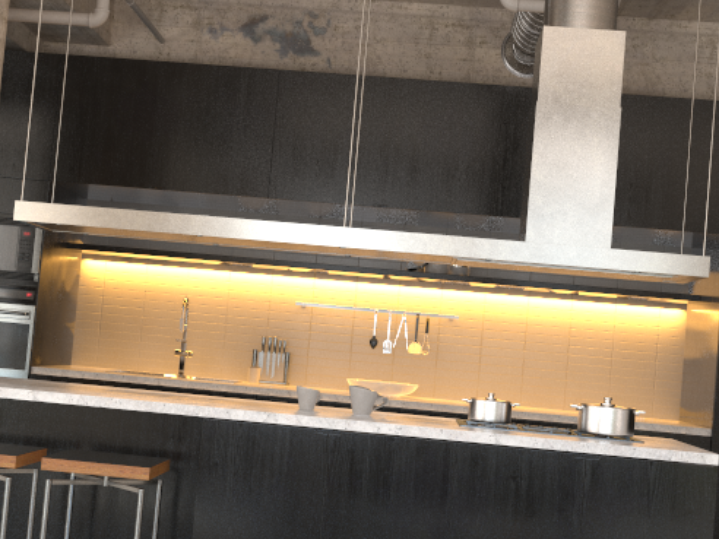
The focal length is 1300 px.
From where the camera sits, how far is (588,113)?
5854 mm

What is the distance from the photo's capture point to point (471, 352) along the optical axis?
9.27m

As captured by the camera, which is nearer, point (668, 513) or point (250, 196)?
point (668, 513)

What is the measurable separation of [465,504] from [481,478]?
13 cm

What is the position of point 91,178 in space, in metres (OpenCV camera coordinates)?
(-1.76, -0.59, 8.43)

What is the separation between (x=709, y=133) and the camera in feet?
27.2

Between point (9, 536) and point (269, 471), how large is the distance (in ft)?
4.35

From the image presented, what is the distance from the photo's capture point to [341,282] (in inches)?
368

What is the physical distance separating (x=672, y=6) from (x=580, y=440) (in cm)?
447

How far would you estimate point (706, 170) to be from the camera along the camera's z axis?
8.27 meters

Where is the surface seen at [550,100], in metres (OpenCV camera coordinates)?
(0.86, -0.76, 5.87)

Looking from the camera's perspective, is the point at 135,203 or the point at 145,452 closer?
the point at 145,452

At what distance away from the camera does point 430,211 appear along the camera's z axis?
27.3 feet

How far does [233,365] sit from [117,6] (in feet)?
9.18

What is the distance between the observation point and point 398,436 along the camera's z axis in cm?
556

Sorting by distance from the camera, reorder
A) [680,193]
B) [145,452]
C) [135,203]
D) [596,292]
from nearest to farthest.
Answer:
[145,452], [680,193], [596,292], [135,203]

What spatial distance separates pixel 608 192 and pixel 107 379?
3.89 meters

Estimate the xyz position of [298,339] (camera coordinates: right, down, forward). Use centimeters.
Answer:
(-44, 51, 932)

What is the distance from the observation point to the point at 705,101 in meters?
8.30

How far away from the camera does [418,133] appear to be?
27.4ft

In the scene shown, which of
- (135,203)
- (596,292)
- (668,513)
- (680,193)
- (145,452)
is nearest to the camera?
(668,513)

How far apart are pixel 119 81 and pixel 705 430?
4.37m
